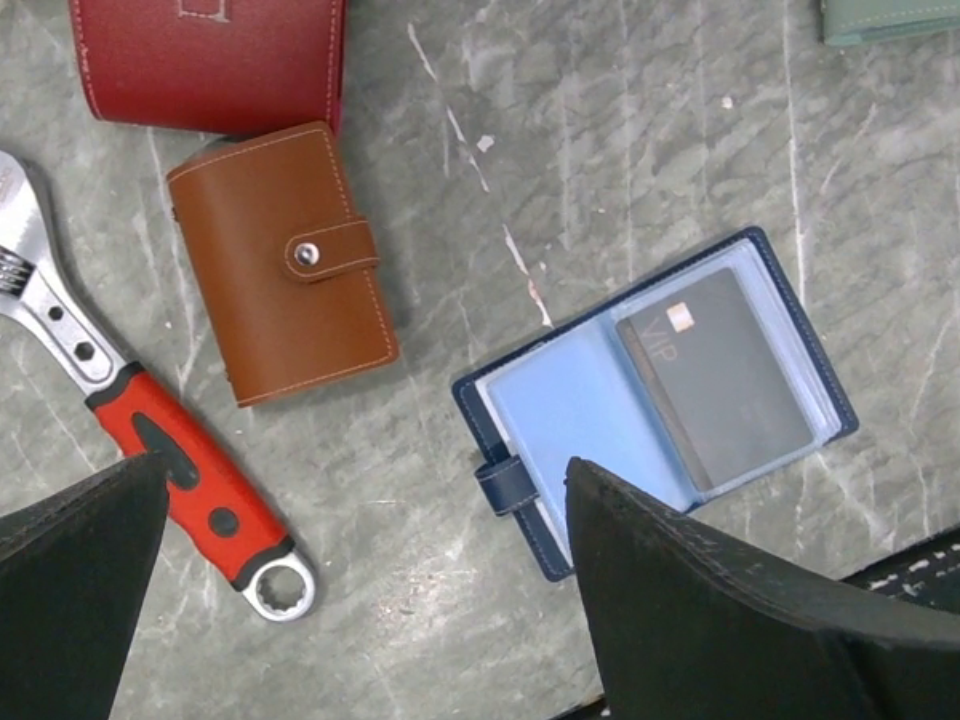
Starting at the dark red leather wallet near (192,64) in the picture, which direction, left or right, leads horizontally to the grey card near (696,344)? Return JSON.
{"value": "right"}
Suppose a toy car drives from the dark red leather wallet near (192,64) straight to the photo's right side. Does it have to cross the middle of the photo? Return JSON.
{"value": "yes"}
